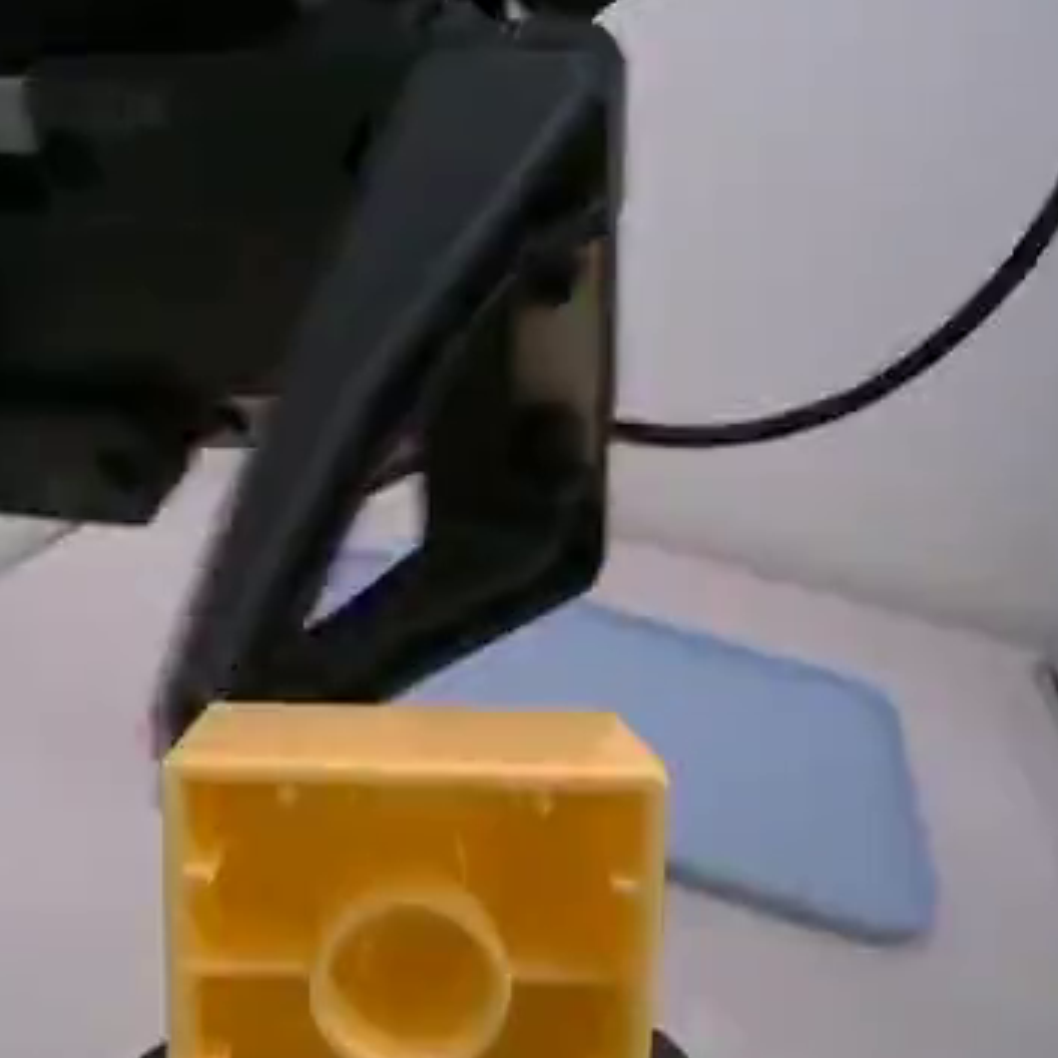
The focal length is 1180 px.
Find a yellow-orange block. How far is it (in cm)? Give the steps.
Position in the image: (419, 891)
Opposite edges: (172, 1045), (647, 1045)
Apparent size = 647 − 172 = 475 px
Physical size ≈ 3.1 cm
Distance = focal length × physical size ÷ apparent size = 1180 × 3.1 ÷ 475 = 7.7 cm
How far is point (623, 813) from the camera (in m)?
0.076
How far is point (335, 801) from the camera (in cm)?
7.5
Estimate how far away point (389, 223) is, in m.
0.114
